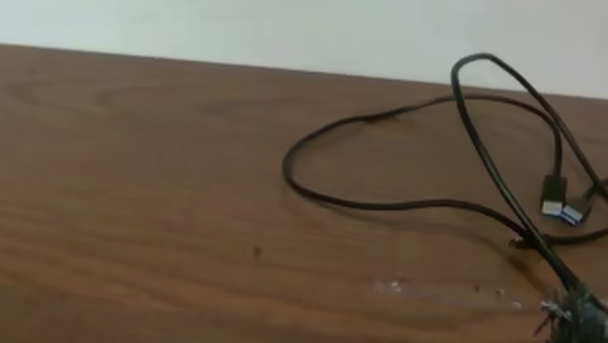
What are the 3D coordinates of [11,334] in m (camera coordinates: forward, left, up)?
(0.304, 0.155, -0.087)

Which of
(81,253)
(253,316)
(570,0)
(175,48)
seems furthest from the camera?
(175,48)

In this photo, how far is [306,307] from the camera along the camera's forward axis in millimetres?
341

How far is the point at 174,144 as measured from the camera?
480 millimetres

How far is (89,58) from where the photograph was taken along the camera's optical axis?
0.620 meters

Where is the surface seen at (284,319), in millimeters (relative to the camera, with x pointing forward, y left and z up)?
(332, 12, -81)

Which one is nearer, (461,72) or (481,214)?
(481,214)

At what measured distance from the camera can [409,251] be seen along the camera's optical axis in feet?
1.282

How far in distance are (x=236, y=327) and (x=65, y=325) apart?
93 millimetres

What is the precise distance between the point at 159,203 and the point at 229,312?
0.114 metres

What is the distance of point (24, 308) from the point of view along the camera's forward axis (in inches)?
12.58

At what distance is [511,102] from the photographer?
1.932ft

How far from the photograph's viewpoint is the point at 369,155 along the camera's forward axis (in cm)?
48.8

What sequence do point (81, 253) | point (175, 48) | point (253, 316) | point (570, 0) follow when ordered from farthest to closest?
point (175, 48) > point (570, 0) > point (81, 253) > point (253, 316)

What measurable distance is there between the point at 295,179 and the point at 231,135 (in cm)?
8.3

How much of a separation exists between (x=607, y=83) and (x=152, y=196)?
1.493ft

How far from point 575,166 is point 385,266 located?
21.3 centimetres

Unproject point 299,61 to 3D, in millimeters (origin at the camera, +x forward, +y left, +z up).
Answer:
(619, 6, 113)

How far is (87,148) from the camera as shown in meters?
0.467

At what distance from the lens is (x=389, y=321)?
1.109 feet

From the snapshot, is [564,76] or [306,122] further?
[564,76]

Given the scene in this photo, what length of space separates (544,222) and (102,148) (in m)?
0.333
